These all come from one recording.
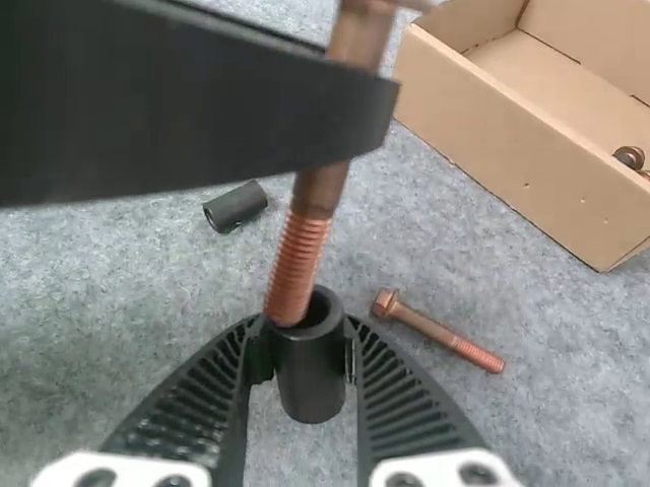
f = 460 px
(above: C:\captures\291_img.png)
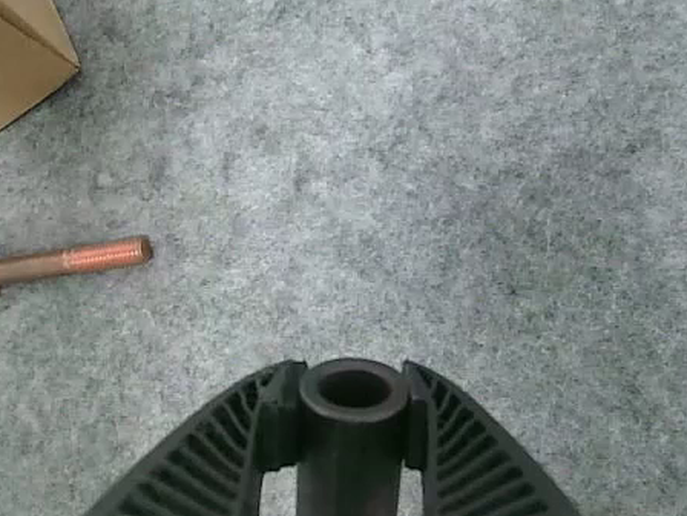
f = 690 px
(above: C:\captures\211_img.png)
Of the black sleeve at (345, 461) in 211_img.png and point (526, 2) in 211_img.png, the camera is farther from point (526, 2) in 211_img.png.
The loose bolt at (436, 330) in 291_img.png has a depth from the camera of 243 mm.
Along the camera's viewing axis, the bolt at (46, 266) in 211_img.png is 256 mm out.
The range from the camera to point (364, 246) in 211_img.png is 229 mm.
